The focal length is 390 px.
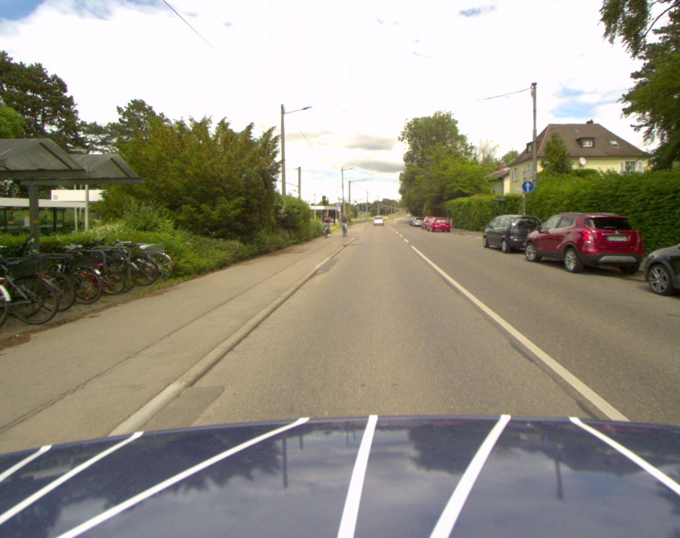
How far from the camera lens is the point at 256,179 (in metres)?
14.6

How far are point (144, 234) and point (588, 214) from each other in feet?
53.4

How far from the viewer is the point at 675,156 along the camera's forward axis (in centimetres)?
1724

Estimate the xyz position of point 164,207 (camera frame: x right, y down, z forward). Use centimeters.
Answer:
(-561, -205, 1309)

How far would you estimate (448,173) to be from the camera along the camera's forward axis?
4776 cm

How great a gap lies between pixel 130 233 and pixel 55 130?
40310mm

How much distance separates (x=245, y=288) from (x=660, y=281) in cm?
884

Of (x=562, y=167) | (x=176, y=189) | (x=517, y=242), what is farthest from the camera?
(x=562, y=167)

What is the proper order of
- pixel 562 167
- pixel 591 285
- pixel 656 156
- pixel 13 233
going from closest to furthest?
pixel 591 285
pixel 656 156
pixel 13 233
pixel 562 167

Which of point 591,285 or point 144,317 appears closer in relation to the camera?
point 144,317

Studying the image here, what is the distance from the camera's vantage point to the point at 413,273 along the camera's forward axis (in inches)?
446

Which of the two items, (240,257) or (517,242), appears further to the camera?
(517,242)

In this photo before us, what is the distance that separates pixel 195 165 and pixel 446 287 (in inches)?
359

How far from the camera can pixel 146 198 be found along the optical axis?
42.4 ft

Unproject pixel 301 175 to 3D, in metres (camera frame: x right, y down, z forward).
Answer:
(-3.64, -9.01, 37.34)

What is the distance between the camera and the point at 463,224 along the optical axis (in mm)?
41197

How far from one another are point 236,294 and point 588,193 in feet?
48.0

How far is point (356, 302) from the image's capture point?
25.6 feet

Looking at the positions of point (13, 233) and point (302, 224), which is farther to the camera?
point (13, 233)

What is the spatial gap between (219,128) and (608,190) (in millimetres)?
16136

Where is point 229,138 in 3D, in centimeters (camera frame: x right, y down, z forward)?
(-417, -496, 1480)

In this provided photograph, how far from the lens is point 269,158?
1586cm

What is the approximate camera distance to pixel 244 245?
15.5m
